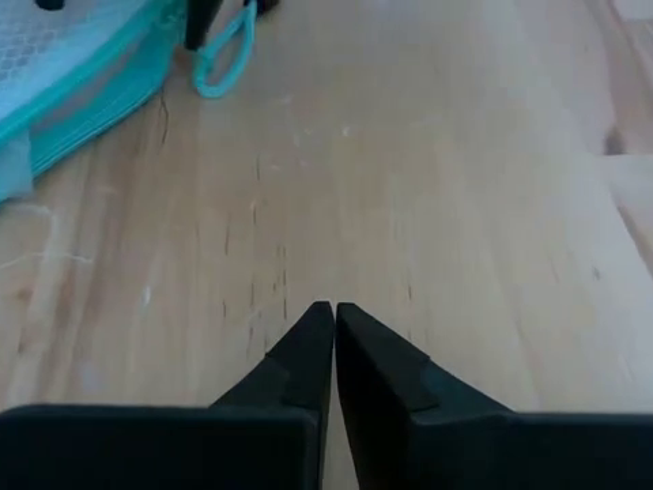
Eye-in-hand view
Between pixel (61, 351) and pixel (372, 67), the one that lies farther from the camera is pixel (372, 67).
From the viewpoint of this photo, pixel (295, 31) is 0.20 m away.
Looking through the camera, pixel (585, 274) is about 0.14 m away.
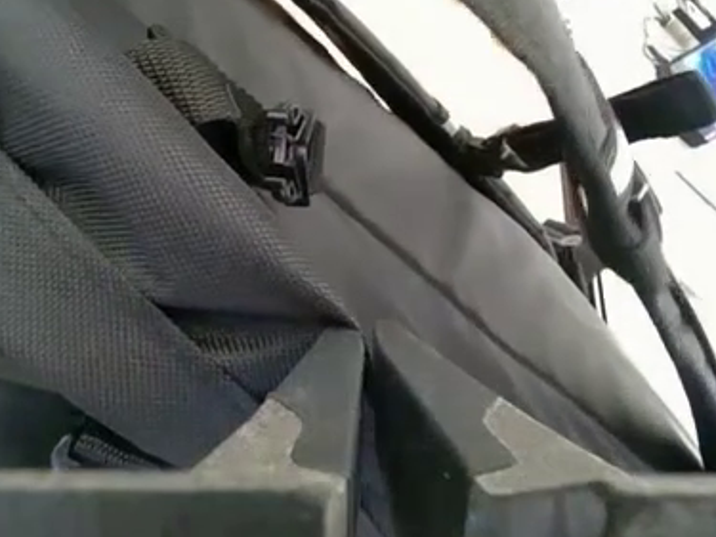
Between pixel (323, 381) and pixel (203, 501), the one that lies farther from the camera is pixel (323, 381).
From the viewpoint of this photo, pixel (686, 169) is 3.42 m away.
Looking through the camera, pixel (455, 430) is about 0.07 m away.
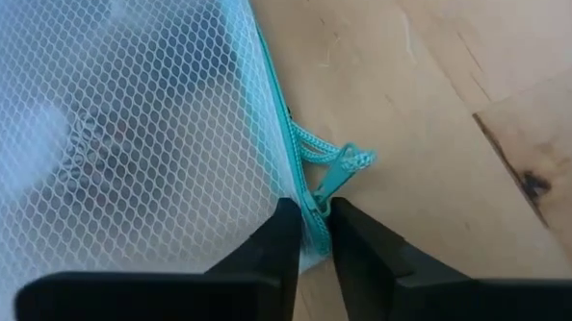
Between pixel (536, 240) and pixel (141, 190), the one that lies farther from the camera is pixel (141, 190).
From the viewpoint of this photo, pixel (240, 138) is 0.12 m away.
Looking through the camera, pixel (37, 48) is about 0.13 m away.
